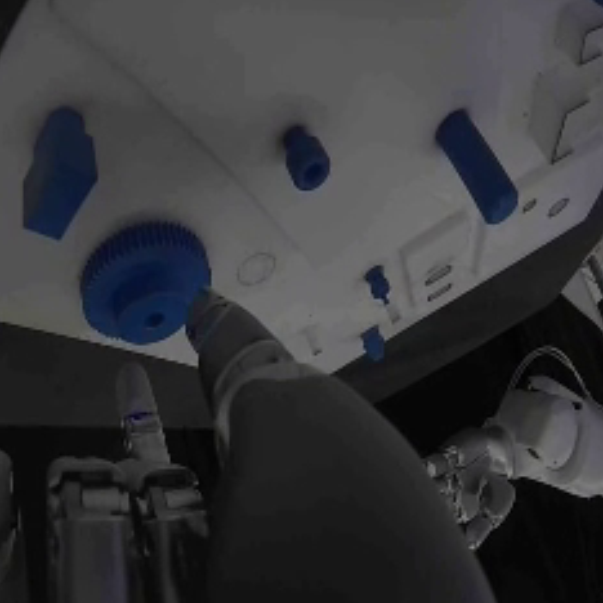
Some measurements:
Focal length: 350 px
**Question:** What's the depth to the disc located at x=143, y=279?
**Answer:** about 13.1cm

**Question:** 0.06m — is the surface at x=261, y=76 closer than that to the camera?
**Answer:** no

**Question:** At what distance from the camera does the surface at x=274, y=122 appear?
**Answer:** about 11.0cm

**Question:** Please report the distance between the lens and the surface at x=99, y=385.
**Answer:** about 21.0cm

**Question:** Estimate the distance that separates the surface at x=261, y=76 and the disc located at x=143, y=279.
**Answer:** about 7.8cm

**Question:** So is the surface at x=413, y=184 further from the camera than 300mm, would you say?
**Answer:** no

